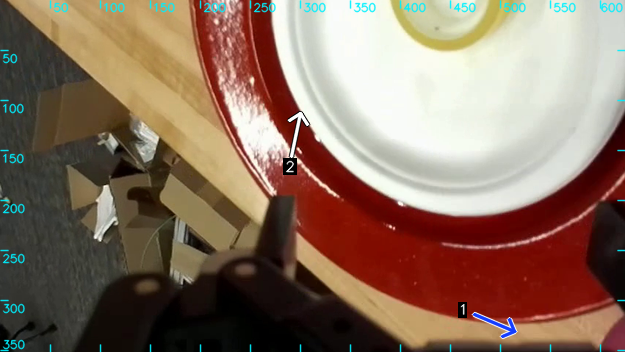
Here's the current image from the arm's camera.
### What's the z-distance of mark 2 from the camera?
0.301 meters

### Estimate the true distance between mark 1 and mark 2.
0.162 meters

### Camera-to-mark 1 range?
0.275 meters

